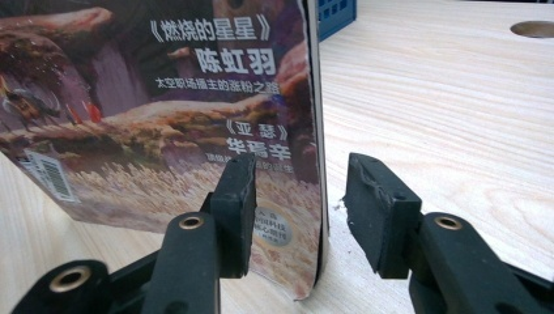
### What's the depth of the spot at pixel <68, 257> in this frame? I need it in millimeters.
181 millimeters

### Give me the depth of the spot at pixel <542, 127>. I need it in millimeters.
198 millimeters

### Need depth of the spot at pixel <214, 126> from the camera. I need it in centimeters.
9.9 centimeters

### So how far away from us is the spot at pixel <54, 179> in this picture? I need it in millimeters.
180 millimeters

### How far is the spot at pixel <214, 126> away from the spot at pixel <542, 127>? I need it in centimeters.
23.1 centimeters

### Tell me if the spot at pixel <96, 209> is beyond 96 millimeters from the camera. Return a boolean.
true

